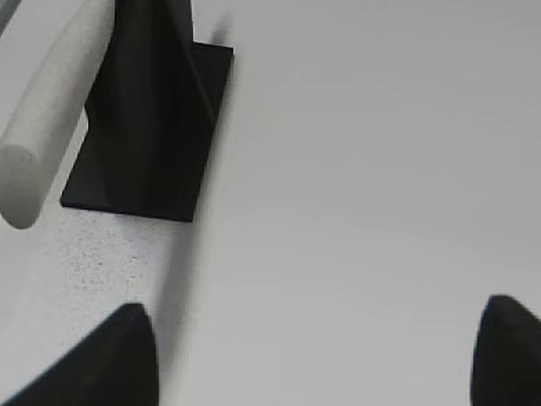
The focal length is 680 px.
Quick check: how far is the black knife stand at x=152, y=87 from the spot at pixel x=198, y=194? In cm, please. ~7.1 centimetres
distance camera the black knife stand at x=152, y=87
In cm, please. ~40.4 centimetres
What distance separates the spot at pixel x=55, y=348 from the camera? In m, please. ~0.369 metres
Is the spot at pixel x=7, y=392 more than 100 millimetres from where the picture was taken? Yes
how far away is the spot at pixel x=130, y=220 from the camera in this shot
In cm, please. ~42.0 centimetres
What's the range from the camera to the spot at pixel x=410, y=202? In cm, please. ~44.0 centimetres
